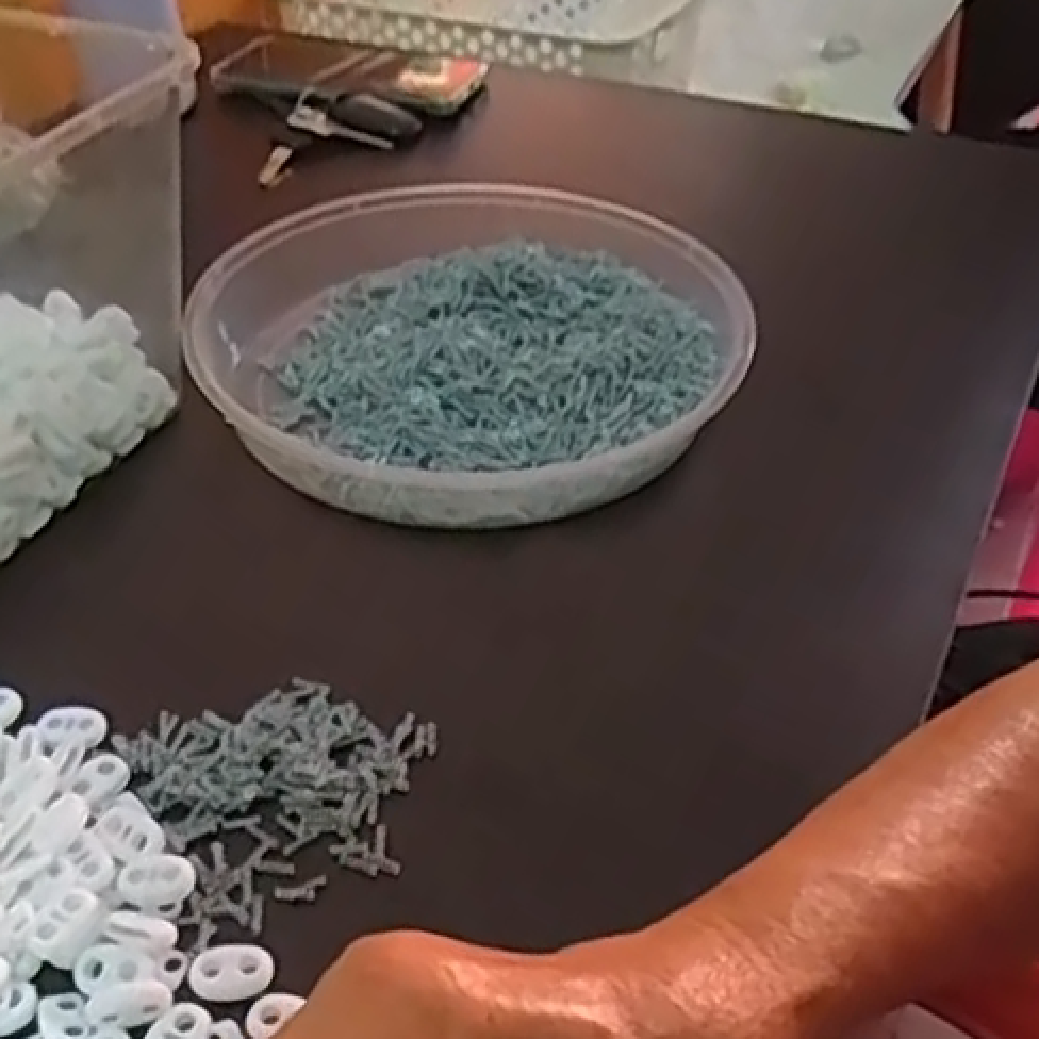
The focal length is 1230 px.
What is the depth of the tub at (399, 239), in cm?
53.4
